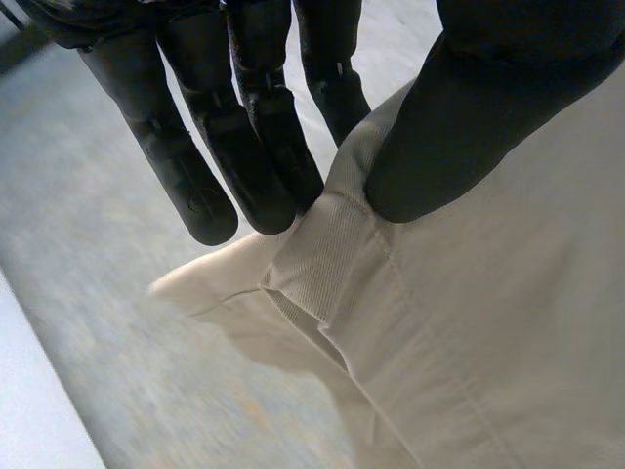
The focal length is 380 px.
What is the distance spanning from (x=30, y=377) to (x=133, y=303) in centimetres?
18.0

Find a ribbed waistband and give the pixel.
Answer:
(332, 245)

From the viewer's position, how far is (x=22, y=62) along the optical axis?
1022 millimetres

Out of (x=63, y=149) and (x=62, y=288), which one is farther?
(x=63, y=149)

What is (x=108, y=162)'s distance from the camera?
83.2 centimetres

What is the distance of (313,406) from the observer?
1.867ft

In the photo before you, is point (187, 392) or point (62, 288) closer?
point (187, 392)

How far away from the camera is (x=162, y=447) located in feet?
1.92

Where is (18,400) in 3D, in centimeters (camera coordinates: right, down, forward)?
(-41.3, 22.7, 53.2)

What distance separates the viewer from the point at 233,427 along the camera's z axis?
578mm

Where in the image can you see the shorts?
[488, 323]

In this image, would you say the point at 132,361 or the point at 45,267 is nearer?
the point at 132,361

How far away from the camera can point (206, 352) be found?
63.3 cm

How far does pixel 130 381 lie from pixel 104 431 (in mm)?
81

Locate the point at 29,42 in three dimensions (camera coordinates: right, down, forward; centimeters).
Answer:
(-78.3, -53.9, 105.0)

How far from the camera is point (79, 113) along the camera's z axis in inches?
35.70

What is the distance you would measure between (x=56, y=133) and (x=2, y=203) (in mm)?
197

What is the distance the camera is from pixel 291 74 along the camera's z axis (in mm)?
862

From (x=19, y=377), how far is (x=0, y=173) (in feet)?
1.78
